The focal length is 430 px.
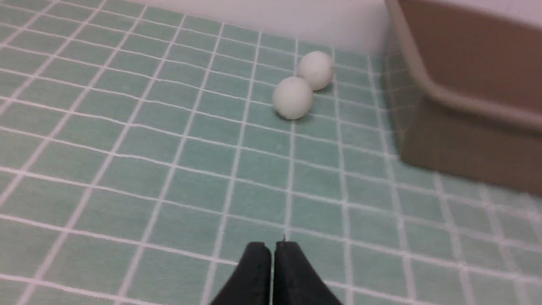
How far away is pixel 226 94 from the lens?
467mm

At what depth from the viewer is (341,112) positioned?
51.8 cm

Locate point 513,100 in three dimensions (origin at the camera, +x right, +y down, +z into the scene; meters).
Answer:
(0.313, -0.066, 0.568)

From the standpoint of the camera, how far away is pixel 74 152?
1.085 ft

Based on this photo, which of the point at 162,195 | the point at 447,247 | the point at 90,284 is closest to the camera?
the point at 90,284

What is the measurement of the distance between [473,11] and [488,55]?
0.194 ft

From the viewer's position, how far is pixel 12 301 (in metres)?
0.23

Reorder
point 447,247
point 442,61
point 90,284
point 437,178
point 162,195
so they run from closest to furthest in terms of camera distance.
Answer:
point 90,284 < point 162,195 < point 447,247 < point 437,178 < point 442,61

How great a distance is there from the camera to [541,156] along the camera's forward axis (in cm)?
38.7

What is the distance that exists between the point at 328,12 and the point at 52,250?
43.1 cm

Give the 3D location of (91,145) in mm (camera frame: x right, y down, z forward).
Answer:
(-142, -6, 342)

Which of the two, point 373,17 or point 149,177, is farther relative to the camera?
point 373,17

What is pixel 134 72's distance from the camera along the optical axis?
439 mm

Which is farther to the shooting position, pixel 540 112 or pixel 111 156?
pixel 540 112

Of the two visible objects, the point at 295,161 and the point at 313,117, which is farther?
the point at 313,117

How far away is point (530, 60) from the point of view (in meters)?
0.54

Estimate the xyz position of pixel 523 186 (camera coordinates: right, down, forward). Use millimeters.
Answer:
(242, 33, 420)

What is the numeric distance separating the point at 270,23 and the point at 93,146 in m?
0.32

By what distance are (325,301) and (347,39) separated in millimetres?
543

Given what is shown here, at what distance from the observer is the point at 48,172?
0.31 metres

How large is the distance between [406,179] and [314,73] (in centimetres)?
15.7

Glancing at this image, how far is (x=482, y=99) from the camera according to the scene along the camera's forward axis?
1.861ft

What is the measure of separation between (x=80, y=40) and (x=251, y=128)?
0.20 m
